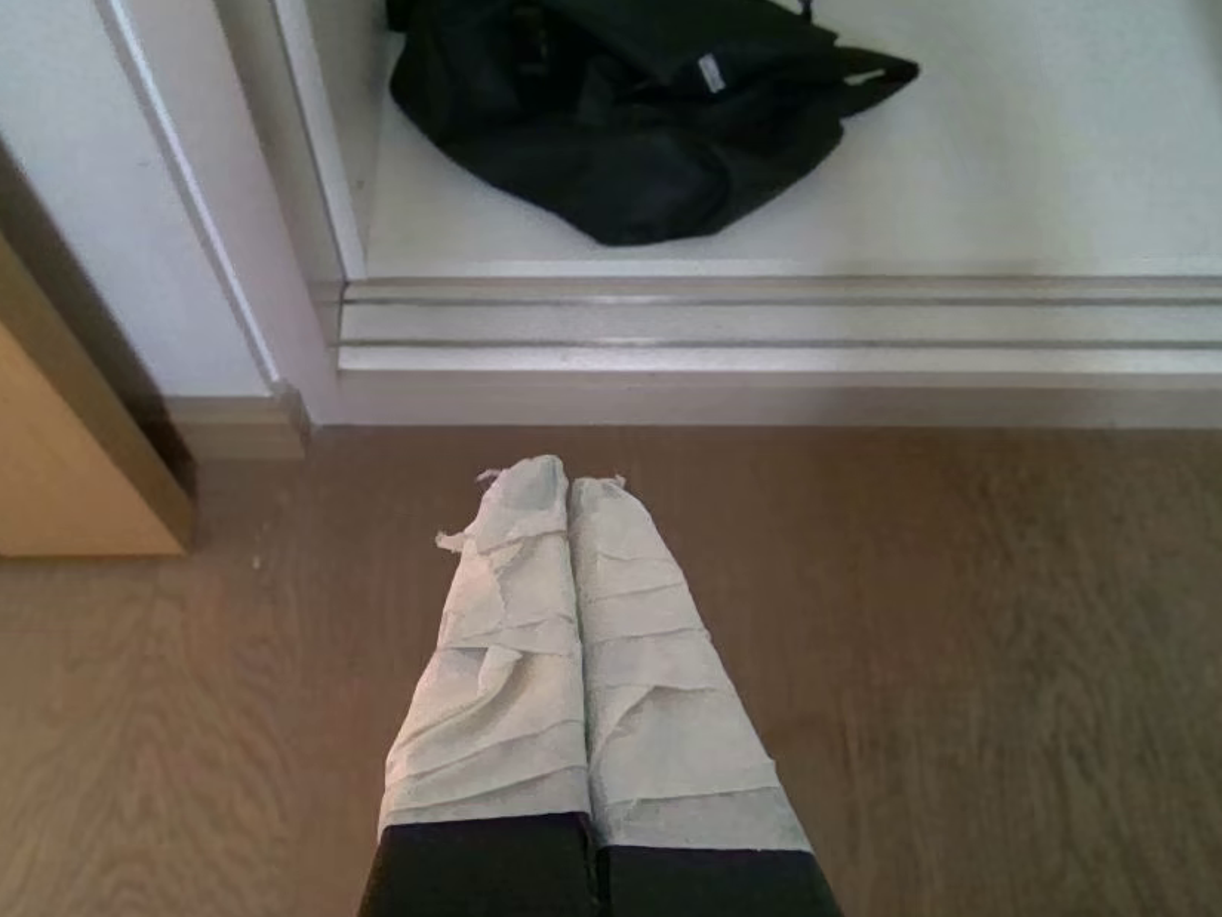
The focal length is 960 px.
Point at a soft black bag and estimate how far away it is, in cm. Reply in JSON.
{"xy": [639, 107], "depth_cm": 70.1}
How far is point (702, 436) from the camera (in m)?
0.782
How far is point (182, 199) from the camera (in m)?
0.543
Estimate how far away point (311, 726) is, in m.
0.697
